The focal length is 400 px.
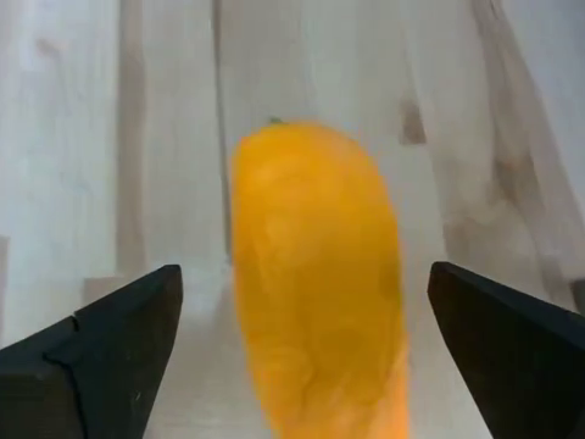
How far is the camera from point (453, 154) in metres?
0.170

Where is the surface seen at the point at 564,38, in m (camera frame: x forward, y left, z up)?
(0.185, -0.125, 0.083)

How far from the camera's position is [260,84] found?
0.174 metres

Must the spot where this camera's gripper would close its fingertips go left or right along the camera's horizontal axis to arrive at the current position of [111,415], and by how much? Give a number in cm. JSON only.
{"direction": "left", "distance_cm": 3.9}

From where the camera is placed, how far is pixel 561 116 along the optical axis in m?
0.176

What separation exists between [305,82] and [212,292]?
3.85 inches

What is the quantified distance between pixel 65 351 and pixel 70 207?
4.49 inches

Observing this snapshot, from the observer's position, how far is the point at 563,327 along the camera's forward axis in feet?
0.231

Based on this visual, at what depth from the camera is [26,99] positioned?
6.61 inches

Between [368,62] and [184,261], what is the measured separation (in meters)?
0.118

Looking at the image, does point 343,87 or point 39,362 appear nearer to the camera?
point 39,362

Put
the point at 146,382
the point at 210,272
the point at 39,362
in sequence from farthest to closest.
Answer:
the point at 210,272 > the point at 146,382 > the point at 39,362

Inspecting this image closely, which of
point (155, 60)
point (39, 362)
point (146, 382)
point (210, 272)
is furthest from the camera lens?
point (155, 60)

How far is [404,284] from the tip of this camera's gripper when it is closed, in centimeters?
6.0

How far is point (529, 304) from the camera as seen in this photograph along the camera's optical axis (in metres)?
0.081

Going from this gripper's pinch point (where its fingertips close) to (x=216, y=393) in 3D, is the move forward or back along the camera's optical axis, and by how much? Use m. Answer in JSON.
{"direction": "forward", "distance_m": 0.035}

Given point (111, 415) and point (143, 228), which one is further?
point (143, 228)

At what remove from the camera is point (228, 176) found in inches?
6.43

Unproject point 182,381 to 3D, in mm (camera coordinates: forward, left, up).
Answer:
(145, 41, -59)

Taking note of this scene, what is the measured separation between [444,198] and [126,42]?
0.155 m

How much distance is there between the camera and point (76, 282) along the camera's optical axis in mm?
151

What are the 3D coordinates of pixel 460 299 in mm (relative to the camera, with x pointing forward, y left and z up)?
(94, -39, -19)

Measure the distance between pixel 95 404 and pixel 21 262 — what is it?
11.7cm

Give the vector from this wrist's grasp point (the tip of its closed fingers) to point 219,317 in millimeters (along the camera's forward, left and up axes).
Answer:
(41, 34, -19)

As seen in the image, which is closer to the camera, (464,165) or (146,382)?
(146,382)

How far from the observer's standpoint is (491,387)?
0.084 m
